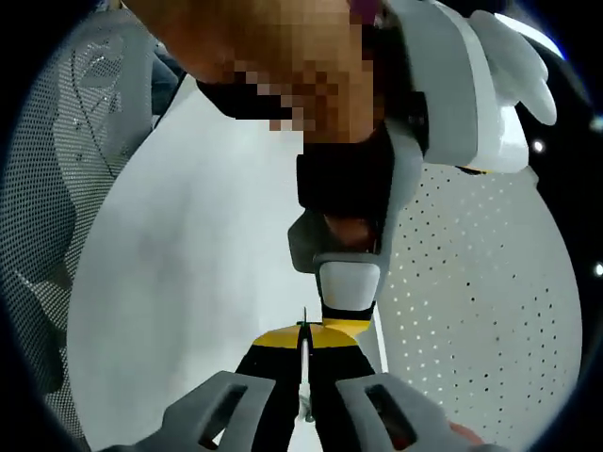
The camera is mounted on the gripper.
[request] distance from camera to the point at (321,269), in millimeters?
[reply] 63 mm
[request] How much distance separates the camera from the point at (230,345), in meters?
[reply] 0.150 m
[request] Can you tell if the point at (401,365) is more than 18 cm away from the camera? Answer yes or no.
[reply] yes
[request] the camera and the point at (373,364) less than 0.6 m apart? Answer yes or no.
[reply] yes
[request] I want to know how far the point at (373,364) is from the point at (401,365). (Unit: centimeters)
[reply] 5.1 cm
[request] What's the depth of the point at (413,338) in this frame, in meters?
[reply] 0.256 m
